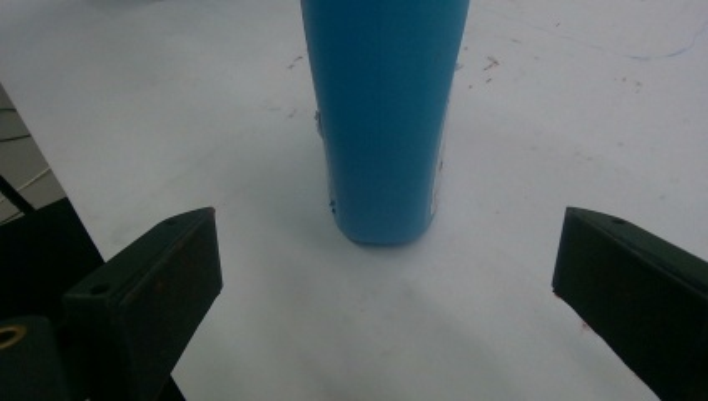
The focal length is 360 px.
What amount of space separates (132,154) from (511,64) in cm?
32.1

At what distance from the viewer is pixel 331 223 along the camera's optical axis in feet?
0.757

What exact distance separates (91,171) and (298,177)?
166 millimetres

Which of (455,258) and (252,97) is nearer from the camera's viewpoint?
(455,258)

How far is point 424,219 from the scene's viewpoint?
0.211 m

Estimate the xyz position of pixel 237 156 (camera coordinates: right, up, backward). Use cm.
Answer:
(-8.7, 3.3, -27.3)

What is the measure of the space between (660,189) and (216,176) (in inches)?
11.53

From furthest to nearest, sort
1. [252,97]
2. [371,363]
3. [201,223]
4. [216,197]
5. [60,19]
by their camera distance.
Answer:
[60,19]
[252,97]
[216,197]
[371,363]
[201,223]

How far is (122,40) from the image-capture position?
39.4 cm

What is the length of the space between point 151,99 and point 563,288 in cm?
35.0

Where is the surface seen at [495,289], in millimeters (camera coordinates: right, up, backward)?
(76, -48, -196)

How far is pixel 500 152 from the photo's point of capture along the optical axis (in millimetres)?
252

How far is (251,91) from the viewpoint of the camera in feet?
1.042

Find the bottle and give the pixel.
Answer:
[384, 117]

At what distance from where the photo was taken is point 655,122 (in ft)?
0.842

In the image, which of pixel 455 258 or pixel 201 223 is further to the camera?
pixel 455 258

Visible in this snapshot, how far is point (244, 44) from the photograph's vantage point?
0.365m

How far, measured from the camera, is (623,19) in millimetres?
335
